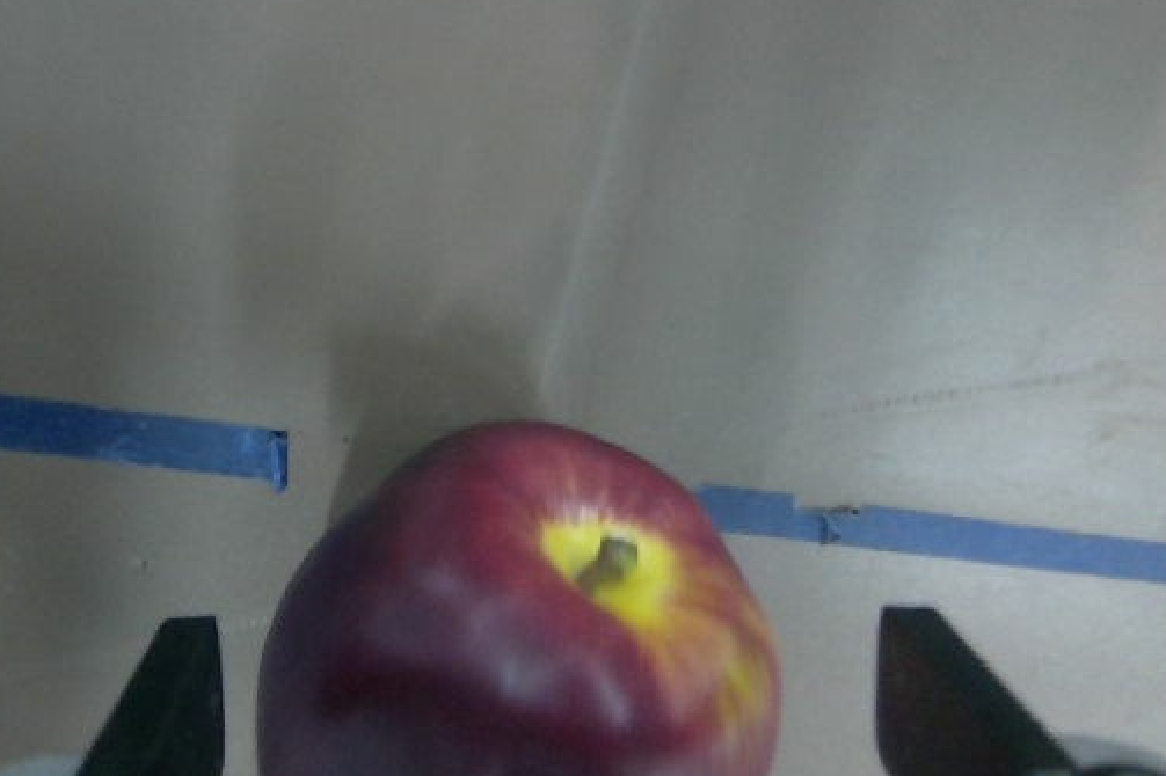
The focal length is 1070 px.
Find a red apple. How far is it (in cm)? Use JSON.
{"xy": [532, 626], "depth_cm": 15.5}
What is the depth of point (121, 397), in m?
0.185
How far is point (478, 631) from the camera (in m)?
0.155
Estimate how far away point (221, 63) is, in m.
0.172
